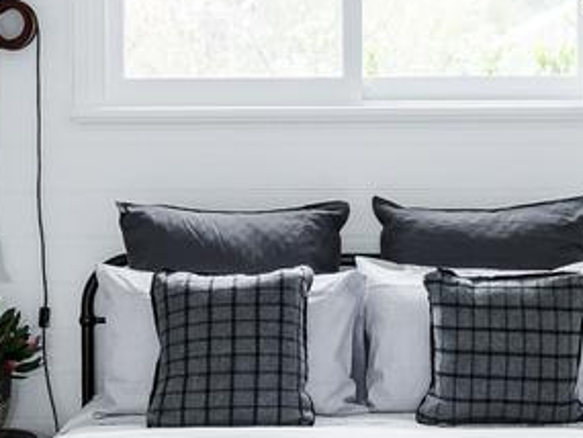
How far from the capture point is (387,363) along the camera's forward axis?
12.5 ft

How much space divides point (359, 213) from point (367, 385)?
69 centimetres

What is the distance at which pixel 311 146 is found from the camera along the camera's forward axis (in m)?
4.41

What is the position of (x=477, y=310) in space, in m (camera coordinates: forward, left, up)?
(3.64, -0.45, -0.22)

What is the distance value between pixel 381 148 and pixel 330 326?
0.77 meters

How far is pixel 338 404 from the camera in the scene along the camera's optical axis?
376 centimetres

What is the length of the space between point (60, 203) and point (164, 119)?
1.28ft

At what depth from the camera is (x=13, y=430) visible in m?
4.26

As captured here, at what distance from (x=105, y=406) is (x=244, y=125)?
971 mm

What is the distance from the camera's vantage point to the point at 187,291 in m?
3.72

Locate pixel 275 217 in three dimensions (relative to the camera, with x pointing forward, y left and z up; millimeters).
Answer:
(4163, 44, 3)

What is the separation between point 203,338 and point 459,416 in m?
0.64

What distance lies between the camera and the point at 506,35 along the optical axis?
449 centimetres

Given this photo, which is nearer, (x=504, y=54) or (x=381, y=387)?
(x=381, y=387)

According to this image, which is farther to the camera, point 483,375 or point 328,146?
point 328,146

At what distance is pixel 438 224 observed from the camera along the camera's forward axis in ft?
13.5

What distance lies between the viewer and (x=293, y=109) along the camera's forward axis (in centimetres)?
440

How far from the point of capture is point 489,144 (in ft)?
14.3

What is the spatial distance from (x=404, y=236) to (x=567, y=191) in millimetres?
572

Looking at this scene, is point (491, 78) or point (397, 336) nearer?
point (397, 336)

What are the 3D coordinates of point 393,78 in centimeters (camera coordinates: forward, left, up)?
(449, -30, 42)
